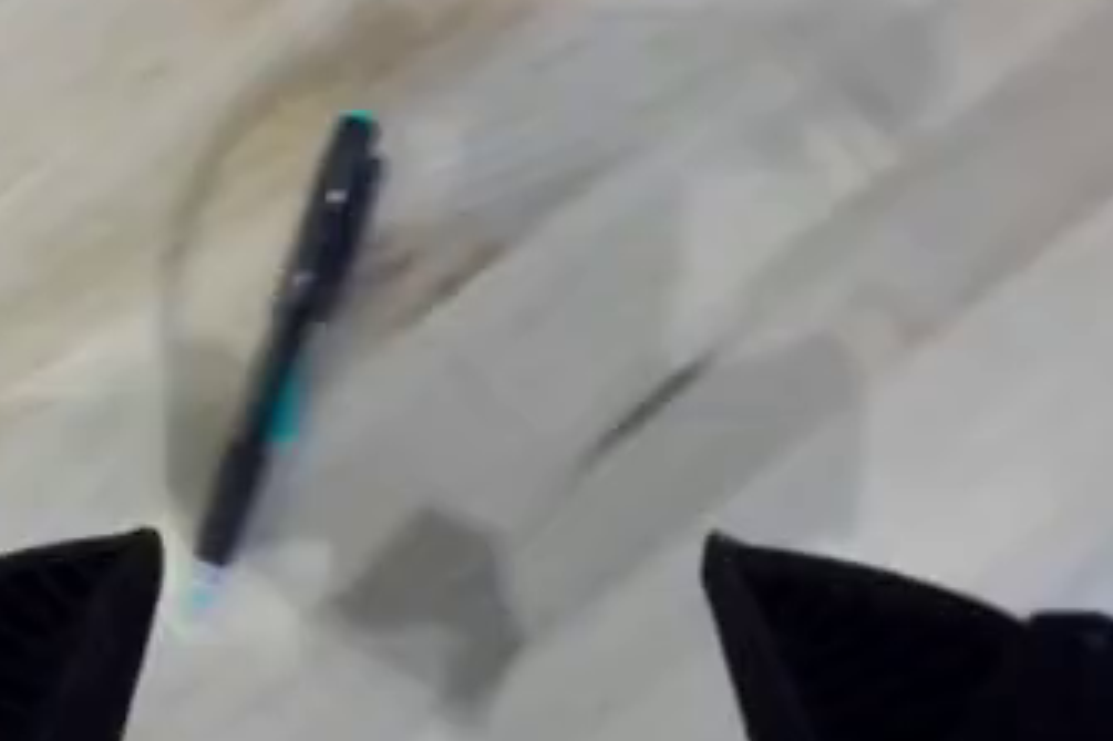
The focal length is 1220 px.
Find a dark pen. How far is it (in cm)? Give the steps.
Pixel: (350, 171)
Opposite edges: (207, 600), (369, 118)
Span in the image = sqrt((369 - 207)^2 + (600 - 118)^2) = 508 px
Physical span: about 13.9 cm
Depth = focal length * physical span / span in the image = 1220 * 13.9 / 508 = 33.4 cm
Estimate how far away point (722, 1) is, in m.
0.33
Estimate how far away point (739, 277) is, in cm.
33.6
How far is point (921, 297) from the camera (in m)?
0.34
